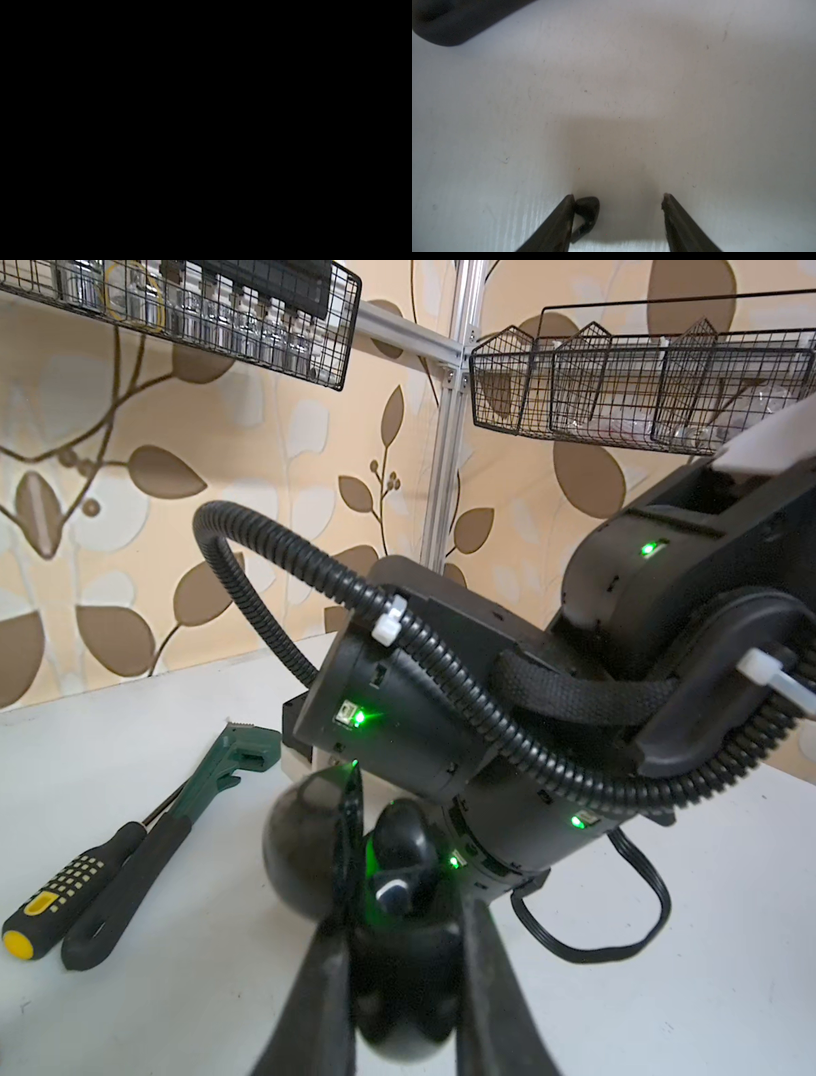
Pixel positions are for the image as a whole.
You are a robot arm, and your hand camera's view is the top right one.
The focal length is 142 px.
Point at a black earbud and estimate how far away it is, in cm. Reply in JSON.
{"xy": [587, 212], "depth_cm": 9.2}
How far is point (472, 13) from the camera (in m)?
0.087
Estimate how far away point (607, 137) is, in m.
0.099
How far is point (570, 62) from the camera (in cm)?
9.9
